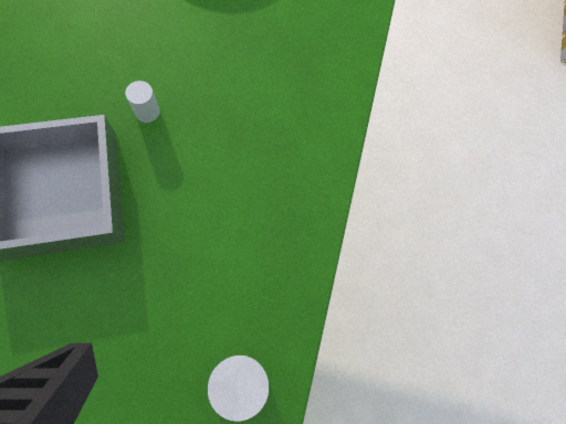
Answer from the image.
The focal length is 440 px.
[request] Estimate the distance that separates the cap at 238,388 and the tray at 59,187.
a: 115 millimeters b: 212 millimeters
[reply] b
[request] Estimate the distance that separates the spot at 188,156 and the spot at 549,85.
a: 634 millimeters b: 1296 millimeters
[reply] b
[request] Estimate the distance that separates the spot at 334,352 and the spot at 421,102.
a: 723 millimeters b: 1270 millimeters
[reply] a
